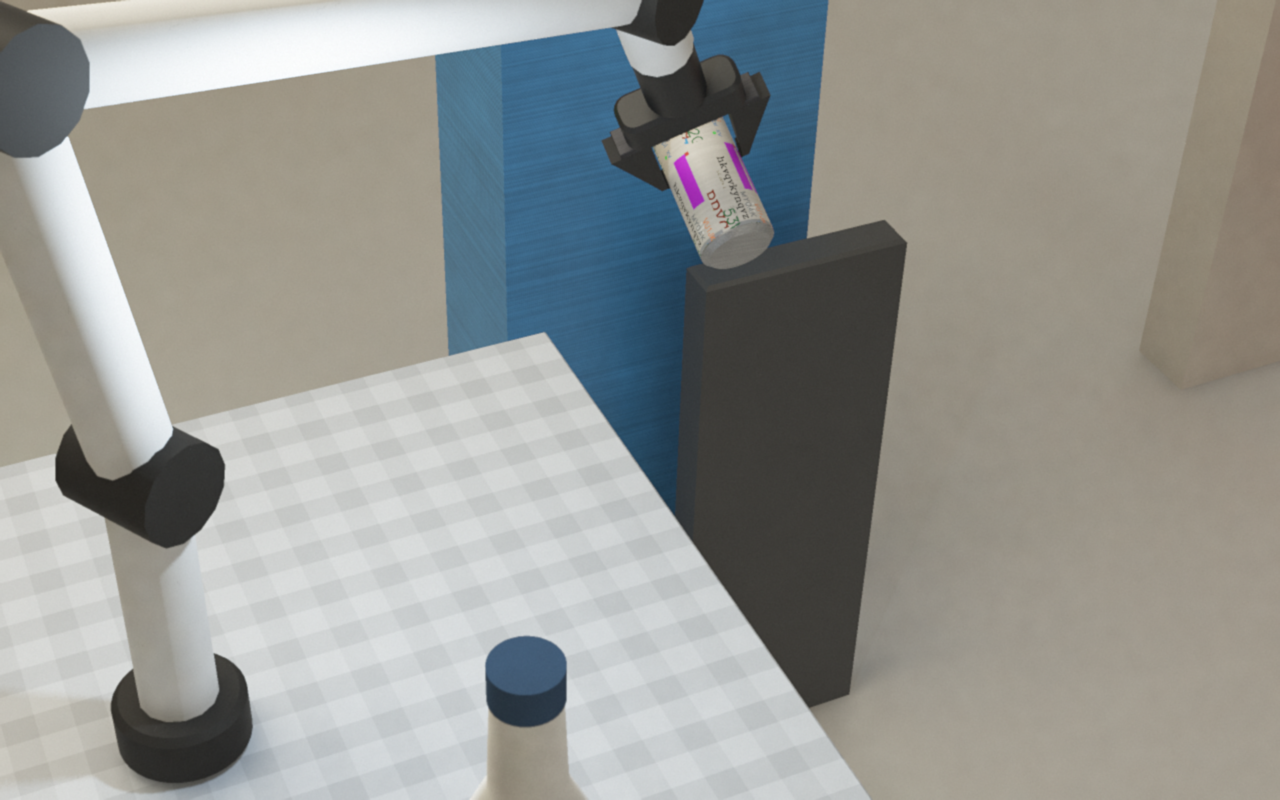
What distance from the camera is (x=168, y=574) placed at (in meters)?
0.99

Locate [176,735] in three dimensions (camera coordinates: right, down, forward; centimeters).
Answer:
(-24.4, 17.6, 104.4)

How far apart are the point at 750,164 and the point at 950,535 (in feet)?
2.68

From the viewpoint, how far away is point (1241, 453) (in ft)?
9.18

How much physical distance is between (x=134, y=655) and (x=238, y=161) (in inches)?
94.99

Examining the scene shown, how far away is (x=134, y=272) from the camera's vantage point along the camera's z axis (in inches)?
121.40

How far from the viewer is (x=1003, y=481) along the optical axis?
8.987 feet

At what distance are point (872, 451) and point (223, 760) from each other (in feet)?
3.98

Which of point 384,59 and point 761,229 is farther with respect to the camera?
point 761,229

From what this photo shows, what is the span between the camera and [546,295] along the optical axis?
2.00 metres

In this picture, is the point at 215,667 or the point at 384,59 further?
the point at 215,667

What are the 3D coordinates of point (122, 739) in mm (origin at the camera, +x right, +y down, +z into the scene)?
(-275, 180, 1054)

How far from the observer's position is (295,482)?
49.56 inches

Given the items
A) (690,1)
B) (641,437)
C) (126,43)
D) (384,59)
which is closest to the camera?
(126,43)

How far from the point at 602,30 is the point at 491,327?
14.23 inches

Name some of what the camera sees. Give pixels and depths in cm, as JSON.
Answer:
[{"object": "can", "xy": [715, 195], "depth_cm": 134.2}]

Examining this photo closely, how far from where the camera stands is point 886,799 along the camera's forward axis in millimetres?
2289

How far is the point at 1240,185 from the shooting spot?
2.70 metres
